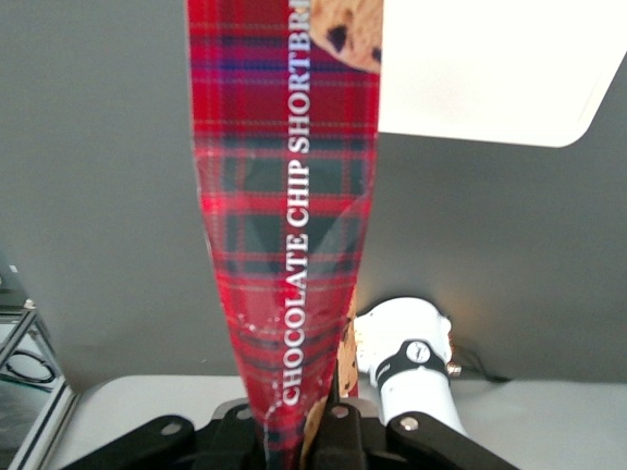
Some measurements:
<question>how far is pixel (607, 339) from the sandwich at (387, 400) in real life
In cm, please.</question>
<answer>Not found</answer>
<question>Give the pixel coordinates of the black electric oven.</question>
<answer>Black electric oven not found</answer>
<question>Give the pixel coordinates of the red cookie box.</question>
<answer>(284, 189)</answer>
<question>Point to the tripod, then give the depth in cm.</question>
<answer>Not in this picture</answer>
